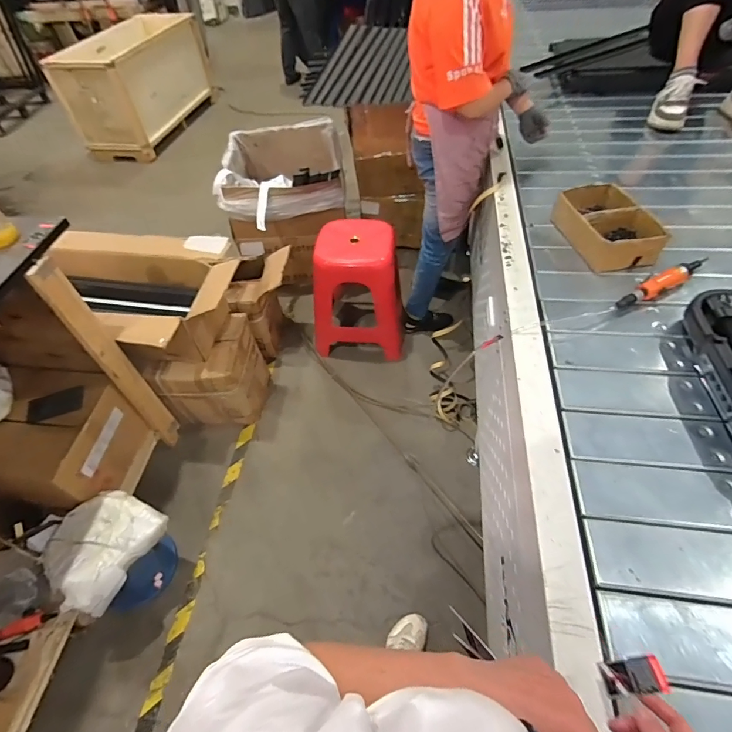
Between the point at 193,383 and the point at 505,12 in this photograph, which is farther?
the point at 193,383

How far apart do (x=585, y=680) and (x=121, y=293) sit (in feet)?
5.551

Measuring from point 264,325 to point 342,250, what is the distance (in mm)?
448

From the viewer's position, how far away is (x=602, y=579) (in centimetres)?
60.4

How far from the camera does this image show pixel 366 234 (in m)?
1.661

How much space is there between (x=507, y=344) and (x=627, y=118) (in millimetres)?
1600

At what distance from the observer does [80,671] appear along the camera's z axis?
113.1cm

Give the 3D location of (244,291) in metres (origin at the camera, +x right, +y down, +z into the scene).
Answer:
(-0.498, -0.303, 1.683)

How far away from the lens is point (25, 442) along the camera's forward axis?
1262 mm

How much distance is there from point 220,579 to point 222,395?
0.607 metres

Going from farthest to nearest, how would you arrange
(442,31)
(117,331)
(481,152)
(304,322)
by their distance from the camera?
(304,322) → (481,152) → (117,331) → (442,31)

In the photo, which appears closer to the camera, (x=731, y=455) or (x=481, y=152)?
(x=731, y=455)

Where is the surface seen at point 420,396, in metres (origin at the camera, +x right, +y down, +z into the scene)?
(0.257, 0.149, 2.029)

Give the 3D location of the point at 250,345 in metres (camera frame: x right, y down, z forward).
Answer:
(-0.458, -0.079, 1.633)

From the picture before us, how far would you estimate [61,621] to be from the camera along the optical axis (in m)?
1.126

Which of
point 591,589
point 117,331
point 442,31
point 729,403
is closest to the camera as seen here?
point 591,589

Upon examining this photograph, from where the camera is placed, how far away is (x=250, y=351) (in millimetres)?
1633

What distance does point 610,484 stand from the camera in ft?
2.260

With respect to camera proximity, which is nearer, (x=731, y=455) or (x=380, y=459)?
(x=731, y=455)

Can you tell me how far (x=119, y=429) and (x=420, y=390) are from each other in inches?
50.16

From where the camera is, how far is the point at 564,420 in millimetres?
769

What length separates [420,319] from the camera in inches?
77.11

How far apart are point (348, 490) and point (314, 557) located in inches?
9.15
